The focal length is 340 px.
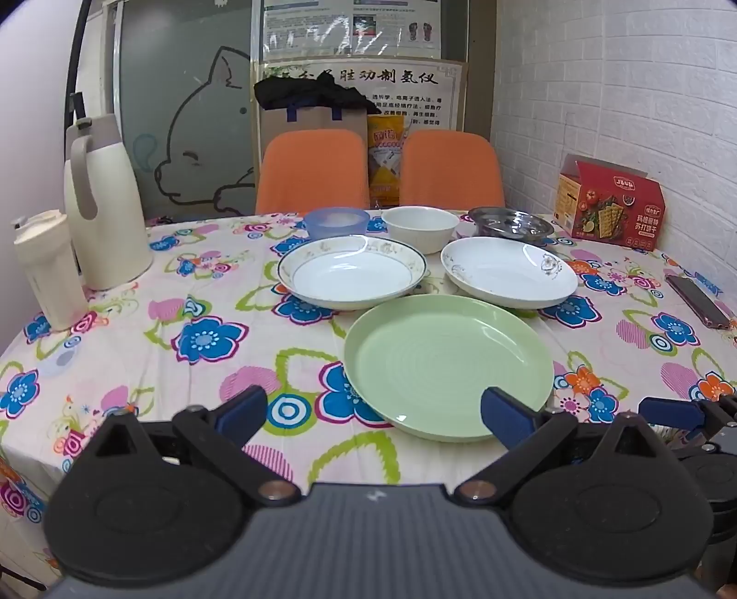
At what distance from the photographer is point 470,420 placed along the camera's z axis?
9.53 inches

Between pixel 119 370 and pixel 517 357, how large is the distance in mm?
391

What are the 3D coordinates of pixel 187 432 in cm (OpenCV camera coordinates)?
(-5.0, 3.3, 7.4)

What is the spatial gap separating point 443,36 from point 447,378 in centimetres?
154.8

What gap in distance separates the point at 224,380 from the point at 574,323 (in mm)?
370

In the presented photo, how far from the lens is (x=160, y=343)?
302mm

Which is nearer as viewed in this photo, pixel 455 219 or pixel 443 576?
pixel 443 576

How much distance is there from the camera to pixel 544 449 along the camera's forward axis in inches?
2.80

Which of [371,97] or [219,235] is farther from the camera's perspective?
[371,97]

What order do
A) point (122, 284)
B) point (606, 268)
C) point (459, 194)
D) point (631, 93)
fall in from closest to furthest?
point (122, 284) < point (606, 268) < point (631, 93) < point (459, 194)

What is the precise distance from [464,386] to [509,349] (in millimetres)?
74

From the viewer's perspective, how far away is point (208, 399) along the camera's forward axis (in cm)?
24.8

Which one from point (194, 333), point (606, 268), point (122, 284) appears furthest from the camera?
point (606, 268)

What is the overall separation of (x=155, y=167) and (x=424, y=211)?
1583 mm

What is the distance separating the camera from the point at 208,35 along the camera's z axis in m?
1.05

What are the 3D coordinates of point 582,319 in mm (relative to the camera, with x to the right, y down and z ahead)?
(240, 15, 358)

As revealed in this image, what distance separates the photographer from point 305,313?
1.180 ft

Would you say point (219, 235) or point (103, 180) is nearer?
point (103, 180)

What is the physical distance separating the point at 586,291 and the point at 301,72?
143.2 centimetres

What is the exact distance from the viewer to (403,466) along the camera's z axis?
20.9cm

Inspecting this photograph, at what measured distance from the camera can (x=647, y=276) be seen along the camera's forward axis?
46.7 cm

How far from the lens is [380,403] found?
0.25 m

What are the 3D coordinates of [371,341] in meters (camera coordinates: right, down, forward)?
(-0.008, 0.032, 0.318)
